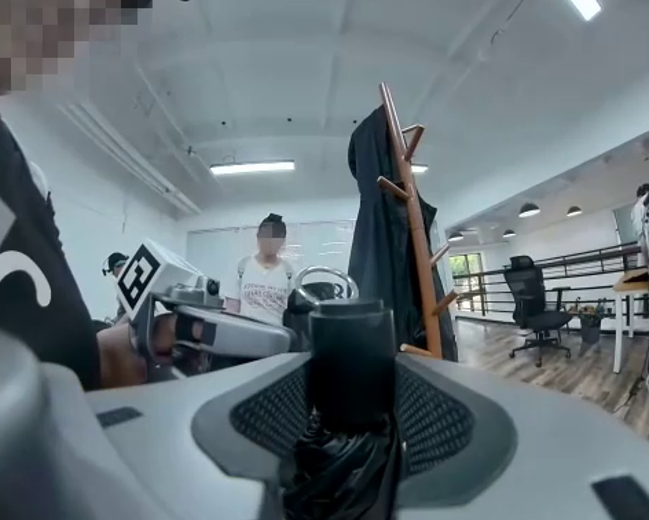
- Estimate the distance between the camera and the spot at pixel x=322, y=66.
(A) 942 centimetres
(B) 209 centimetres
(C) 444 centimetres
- B
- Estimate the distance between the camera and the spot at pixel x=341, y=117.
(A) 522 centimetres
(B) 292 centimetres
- B
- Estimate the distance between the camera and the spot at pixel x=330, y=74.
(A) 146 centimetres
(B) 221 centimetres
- B
